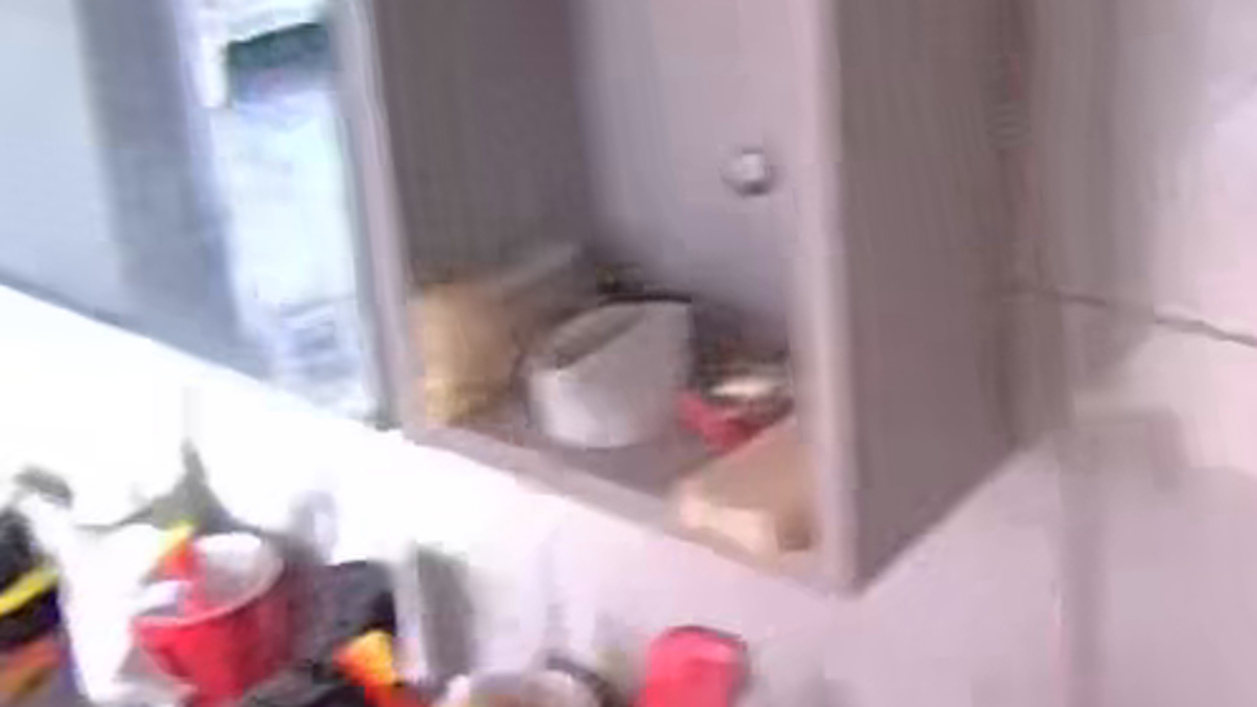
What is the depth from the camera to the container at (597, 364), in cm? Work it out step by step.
Edge pixels: (522, 371), (692, 371)
Actual span across the line of sight ≈ 6.8 cm
Span in the image = 692 − 522 = 170 px
Focal length ≈ 1790 px
Depth = focal length × actual span ÷ span in the image = 1790 × 6.8 ÷ 170 = 71.6 cm
